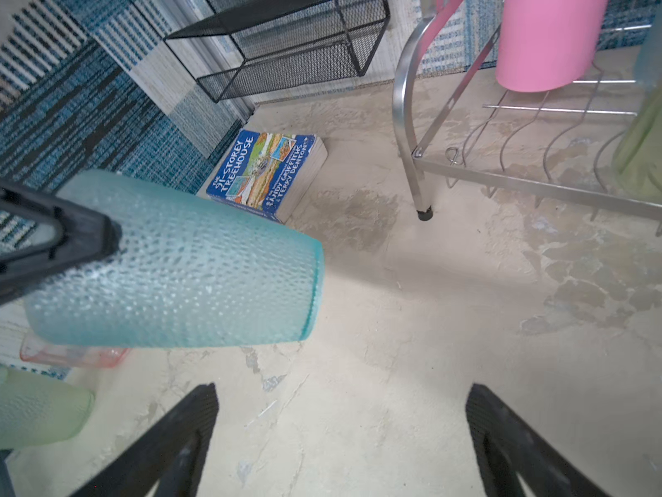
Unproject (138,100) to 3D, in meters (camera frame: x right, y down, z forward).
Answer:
(-0.359, -0.259, 0.534)

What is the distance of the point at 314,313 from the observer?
5.73 inches

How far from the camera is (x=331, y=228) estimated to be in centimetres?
35.9

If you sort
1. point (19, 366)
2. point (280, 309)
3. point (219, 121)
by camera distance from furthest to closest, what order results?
point (219, 121) > point (19, 366) > point (280, 309)

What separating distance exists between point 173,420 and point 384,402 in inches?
7.67

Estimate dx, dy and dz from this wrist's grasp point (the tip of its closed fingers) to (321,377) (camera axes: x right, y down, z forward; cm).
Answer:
(-1.1, 6.6, 17.3)

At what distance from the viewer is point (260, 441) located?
264 mm

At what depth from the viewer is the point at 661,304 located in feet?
0.613

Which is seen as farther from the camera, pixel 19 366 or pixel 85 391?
pixel 19 366

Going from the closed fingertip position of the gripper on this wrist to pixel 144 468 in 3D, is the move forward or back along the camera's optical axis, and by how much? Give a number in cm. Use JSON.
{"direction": "back", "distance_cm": 3.0}

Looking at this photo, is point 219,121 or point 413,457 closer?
point 413,457

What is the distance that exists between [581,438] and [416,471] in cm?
10.9

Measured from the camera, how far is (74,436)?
0.371 meters

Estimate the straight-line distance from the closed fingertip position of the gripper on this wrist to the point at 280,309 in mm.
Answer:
55

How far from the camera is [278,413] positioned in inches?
10.59

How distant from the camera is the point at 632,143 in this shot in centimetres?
17.4

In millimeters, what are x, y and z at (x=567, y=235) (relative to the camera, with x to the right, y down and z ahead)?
(205, -10, 234)

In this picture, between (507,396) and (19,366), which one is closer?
(507,396)

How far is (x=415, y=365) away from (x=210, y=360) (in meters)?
0.238

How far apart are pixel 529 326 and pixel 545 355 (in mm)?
21

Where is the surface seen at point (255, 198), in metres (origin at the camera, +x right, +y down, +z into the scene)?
(-0.112, -0.070, 0.422)

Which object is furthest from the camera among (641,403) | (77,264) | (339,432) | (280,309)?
(339,432)

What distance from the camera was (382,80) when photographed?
0.496 metres

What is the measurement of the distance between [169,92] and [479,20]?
1.861 ft

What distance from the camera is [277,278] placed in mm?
137

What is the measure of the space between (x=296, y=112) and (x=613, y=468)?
598mm

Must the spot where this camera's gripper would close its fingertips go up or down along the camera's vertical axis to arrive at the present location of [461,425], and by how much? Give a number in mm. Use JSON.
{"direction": "down", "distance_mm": 73}
